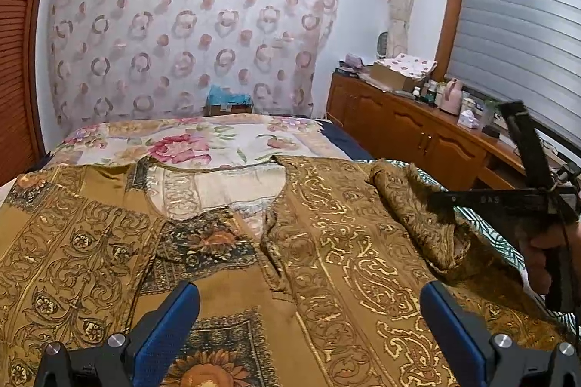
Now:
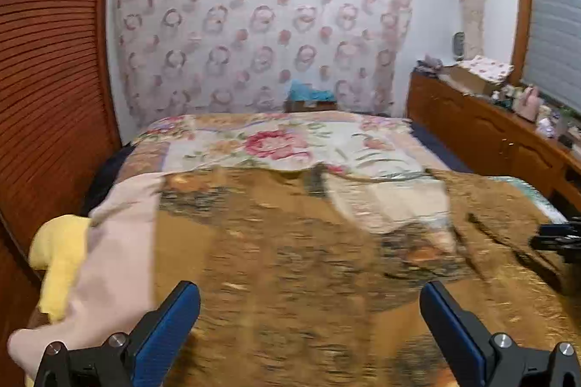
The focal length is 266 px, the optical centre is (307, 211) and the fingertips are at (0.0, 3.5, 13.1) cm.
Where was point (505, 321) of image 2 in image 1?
[300, 316]
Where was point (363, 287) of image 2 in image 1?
[133, 269]
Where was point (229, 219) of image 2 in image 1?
[44, 208]
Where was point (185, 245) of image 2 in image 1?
[8, 229]
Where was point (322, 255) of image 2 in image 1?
[107, 238]
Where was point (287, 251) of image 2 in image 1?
[80, 234]
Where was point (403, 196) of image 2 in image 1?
[227, 183]
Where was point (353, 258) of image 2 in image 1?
[130, 241]
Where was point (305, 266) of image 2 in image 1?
[90, 247]
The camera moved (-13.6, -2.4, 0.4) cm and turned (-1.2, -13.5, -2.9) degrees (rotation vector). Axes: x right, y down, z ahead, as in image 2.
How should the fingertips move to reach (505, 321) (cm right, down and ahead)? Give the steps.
Match in image 1: (300, 316)
Lens distortion: too large to triangulate
Depth ≈ 16.8 cm
Right of the camera ≈ 17.1 cm
Down from the camera ≈ 9.6 cm
From the fingertips = (right, down, depth) - fingertips = (17.1, 9.6, 16.8) - (0.0, 3.5, 13.1) = (17.1, 6.1, 3.7) cm
If I closed now, would that point be between the fingertips? no
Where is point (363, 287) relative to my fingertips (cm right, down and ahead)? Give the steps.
Match in image 1: (133, 269)
Lens distortion: too large to triangulate
Depth ≈ 19.3 cm
Right of the camera ≈ 4.2 cm
Down from the camera ≈ 5.8 cm
From the fingertips = (right, down, depth) - fingertips = (4.2, 5.8, 19.3) - (0.0, 3.5, 13.1) = (4.2, 2.3, 6.2) cm
If I closed now, would that point be between the fingertips? no
